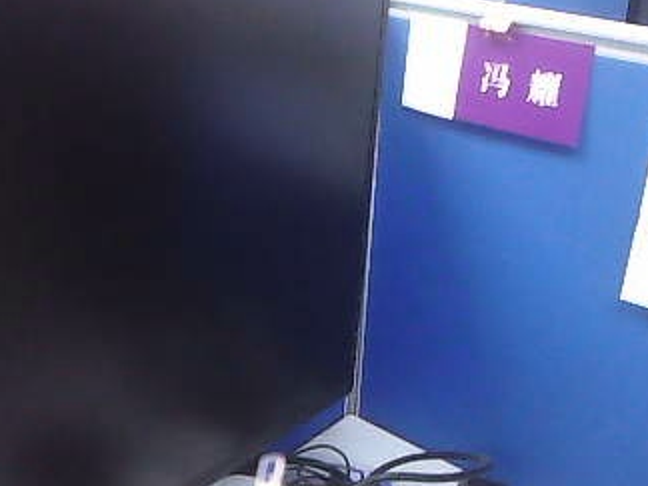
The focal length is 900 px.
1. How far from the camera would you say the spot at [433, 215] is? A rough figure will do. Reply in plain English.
Depth: 0.86 m.
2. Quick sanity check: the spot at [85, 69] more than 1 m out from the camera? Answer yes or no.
No
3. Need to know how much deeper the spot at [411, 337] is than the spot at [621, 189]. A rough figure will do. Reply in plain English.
Something like 0.20 m.
